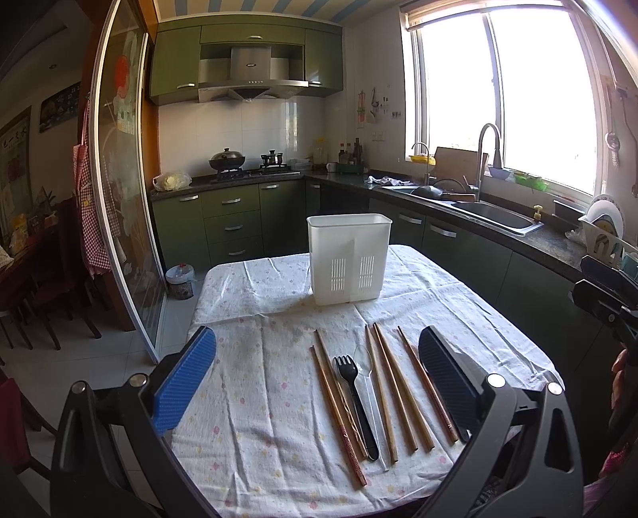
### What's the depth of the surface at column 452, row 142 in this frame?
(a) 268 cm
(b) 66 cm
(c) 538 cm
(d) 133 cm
d

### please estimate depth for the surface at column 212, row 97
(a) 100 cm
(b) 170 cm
b

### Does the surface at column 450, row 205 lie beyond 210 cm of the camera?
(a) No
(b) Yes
a

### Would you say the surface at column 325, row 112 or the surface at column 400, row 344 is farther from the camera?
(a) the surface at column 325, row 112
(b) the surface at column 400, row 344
a

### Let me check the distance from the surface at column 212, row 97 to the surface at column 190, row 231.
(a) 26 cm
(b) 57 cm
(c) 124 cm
c

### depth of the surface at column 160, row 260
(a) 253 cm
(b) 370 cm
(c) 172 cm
c

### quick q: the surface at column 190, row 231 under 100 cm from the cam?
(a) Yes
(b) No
b

